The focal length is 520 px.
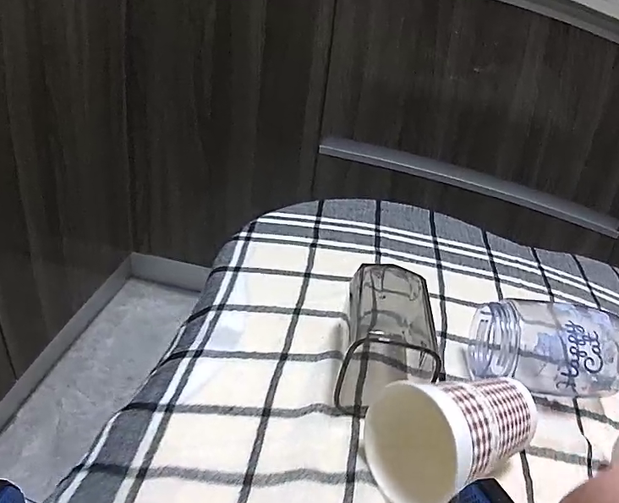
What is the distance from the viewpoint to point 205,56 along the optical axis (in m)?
0.89

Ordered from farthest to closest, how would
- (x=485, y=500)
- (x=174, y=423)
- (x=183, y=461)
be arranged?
(x=174, y=423) > (x=183, y=461) > (x=485, y=500)

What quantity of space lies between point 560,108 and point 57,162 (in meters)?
0.84

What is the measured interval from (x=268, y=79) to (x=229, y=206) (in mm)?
277

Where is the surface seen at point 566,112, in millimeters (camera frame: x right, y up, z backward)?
(443, 252, -798)

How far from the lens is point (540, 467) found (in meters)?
0.30

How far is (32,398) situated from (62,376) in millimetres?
78

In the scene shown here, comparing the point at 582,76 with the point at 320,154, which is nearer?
the point at 582,76

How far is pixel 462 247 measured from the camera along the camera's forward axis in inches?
21.30

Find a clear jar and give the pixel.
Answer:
[550, 351]

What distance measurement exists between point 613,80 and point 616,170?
0.538 ft

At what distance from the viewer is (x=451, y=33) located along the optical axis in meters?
0.78

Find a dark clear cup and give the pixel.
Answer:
(386, 329)

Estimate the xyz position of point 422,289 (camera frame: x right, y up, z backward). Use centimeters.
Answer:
(7.7, -2.4, -34.9)

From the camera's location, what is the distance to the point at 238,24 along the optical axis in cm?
84.6

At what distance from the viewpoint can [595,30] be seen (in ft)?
2.33

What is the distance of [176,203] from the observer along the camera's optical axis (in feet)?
3.47

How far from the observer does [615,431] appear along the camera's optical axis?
13.45 inches

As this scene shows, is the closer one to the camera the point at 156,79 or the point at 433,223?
the point at 433,223
